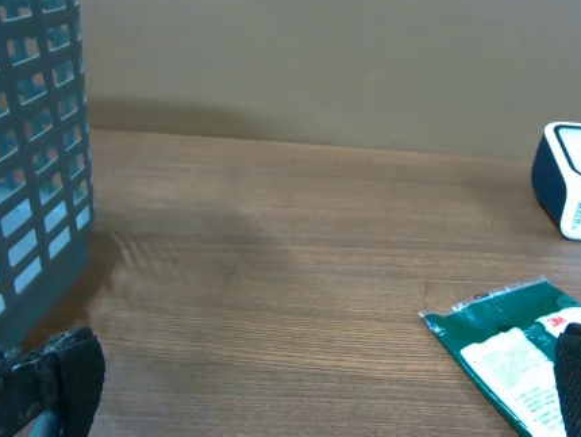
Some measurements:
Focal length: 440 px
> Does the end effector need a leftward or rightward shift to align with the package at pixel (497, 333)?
Going by the photo, right.
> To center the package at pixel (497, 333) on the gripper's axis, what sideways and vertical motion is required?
Move 0.124 meters right and 0.166 meters down.
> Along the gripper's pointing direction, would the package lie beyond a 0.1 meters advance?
yes
